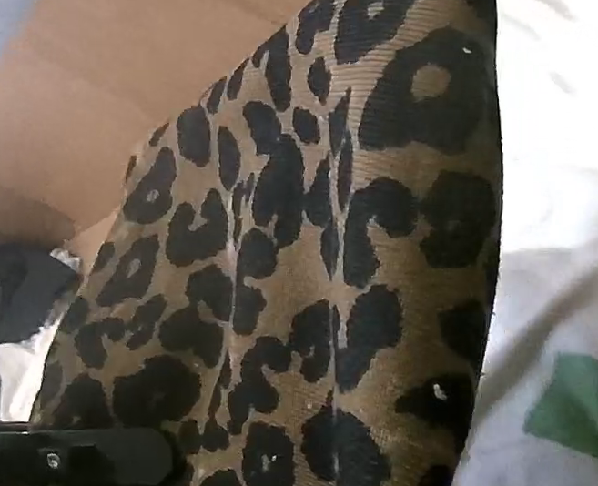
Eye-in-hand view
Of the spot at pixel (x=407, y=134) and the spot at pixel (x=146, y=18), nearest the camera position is the spot at pixel (x=407, y=134).
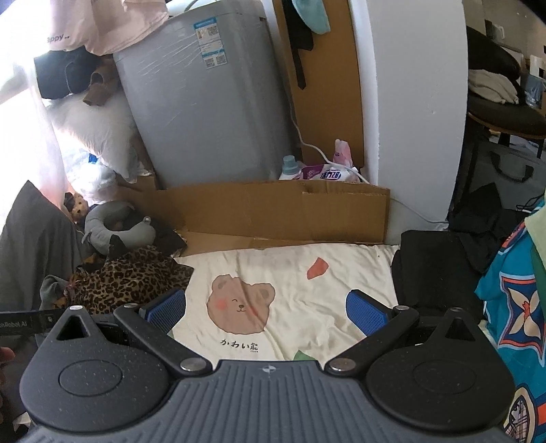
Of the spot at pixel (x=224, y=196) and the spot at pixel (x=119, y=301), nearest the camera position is the spot at pixel (x=119, y=301).
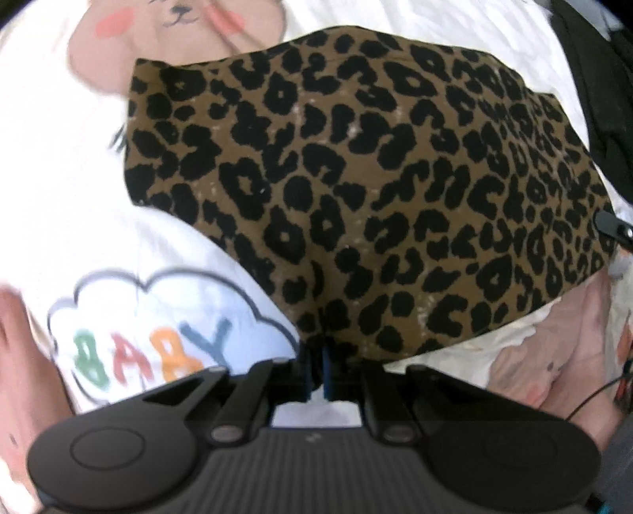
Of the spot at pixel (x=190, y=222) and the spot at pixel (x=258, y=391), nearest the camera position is the spot at pixel (x=258, y=391).
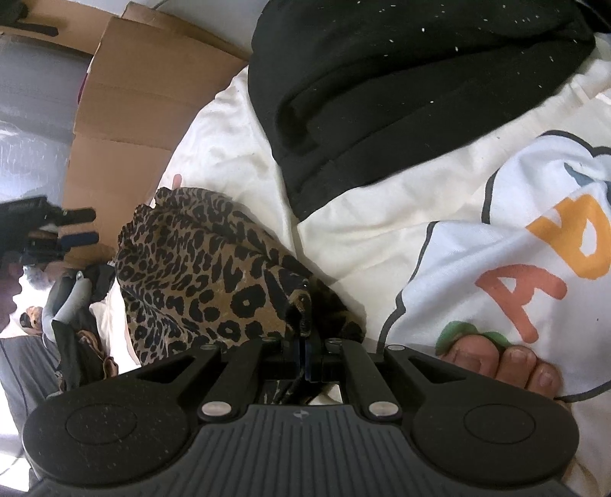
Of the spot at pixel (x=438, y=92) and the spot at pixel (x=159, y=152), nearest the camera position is the spot at pixel (x=438, y=92).
